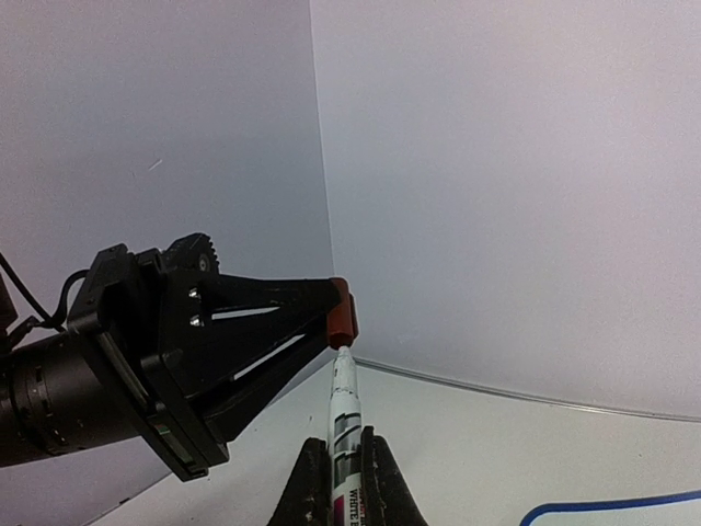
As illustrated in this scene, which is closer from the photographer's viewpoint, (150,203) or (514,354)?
(150,203)

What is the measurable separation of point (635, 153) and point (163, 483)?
34.51 inches

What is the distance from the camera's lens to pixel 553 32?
44.9 centimetres

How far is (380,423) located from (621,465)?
40.0 centimetres

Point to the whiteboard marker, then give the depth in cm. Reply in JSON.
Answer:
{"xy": [344, 401], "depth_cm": 10.8}

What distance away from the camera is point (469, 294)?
0.663m

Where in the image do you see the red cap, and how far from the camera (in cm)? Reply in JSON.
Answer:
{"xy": [342, 312], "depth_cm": 15.8}

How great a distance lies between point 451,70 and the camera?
0.570m

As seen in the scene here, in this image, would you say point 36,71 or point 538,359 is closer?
point 36,71

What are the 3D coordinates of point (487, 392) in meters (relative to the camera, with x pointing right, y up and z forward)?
(0.280, -0.248, 0.663)

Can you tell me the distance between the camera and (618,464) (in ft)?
1.292

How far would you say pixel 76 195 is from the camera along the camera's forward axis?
390mm

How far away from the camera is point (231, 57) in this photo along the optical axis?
0.557 metres

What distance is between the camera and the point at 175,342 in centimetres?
12.7

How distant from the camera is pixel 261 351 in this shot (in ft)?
0.466

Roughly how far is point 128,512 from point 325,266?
619 mm

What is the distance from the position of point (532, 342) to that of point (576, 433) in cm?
18.4

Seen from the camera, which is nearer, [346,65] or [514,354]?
[514,354]

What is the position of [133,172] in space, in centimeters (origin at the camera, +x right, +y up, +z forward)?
(-28.7, 12.5, 45.5)
